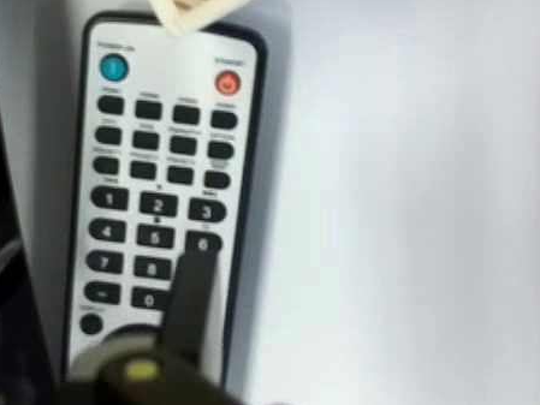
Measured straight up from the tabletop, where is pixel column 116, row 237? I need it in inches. Its height is 0.9 in.
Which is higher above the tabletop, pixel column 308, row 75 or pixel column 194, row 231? Pixel column 194, row 231 is higher.
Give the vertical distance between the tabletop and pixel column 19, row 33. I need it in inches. Its height is 0.0 in.
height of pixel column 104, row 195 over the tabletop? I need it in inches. Its height is 0.9 in.
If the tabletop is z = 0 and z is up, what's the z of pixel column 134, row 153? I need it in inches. It's 0.8 in up.
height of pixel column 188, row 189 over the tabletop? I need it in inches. It's 0.8 in up.
